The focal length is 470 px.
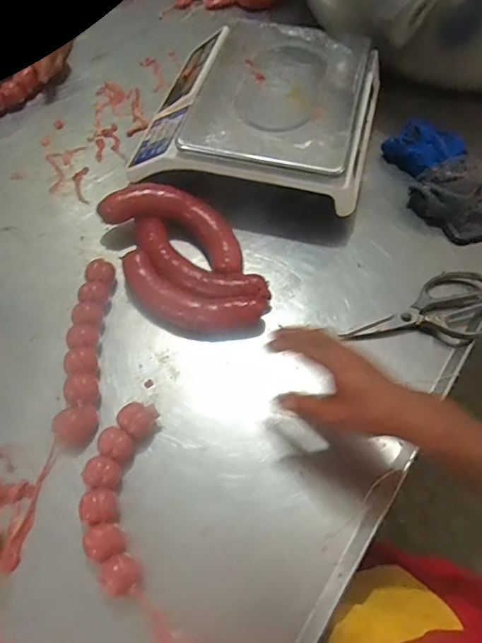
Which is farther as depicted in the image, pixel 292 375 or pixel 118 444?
pixel 292 375

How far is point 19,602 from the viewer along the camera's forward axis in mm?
436

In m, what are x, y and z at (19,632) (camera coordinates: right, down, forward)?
(-0.202, 0.284, 0.425)

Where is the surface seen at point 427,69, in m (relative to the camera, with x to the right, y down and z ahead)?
(0.326, -0.442, 0.817)

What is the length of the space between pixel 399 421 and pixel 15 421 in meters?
0.415

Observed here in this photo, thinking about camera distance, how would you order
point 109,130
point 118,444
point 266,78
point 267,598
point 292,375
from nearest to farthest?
point 267,598
point 118,444
point 292,375
point 266,78
point 109,130

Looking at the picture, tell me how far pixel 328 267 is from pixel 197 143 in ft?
0.783

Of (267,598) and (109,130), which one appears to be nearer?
(267,598)

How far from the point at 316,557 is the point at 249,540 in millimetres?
68

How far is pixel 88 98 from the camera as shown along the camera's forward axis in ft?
2.568

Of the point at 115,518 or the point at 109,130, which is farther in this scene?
the point at 109,130

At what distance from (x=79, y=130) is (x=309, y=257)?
436 mm

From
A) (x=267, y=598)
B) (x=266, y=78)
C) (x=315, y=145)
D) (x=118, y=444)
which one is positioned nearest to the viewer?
(x=267, y=598)

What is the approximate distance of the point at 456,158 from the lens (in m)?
0.679

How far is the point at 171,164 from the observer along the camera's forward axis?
644 millimetres

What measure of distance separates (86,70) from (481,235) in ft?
2.376

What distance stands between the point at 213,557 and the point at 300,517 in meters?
0.095

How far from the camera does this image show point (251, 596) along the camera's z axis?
0.438 meters

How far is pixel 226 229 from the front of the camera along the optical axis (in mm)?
630

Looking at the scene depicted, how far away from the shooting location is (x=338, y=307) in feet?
1.985

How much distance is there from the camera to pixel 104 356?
1.859ft

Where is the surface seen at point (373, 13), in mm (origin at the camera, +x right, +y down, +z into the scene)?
(229, -533, 806)

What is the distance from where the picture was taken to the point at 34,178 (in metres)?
0.708
